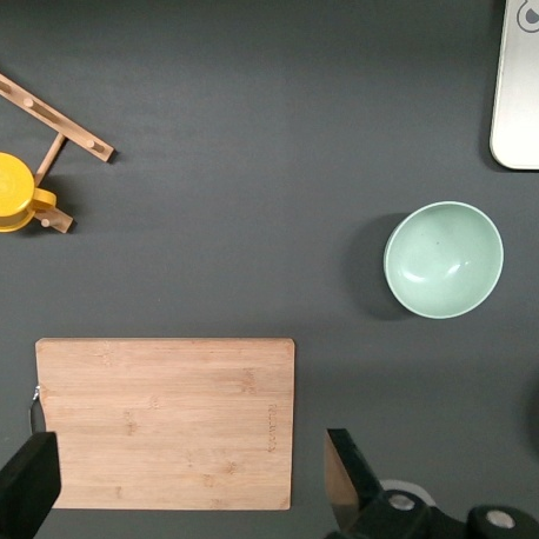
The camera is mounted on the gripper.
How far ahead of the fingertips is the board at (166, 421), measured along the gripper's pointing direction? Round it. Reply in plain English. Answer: Measured along the approach axis, the fingertips are short of the board at (166, 421) by 0.42 m.
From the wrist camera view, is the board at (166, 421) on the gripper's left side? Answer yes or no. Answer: yes
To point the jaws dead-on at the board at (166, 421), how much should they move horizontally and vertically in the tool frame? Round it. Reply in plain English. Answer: Aligning the claw with the board at (166, 421) in the gripper's own frame takes 0.06 m left and 0.15 m down.
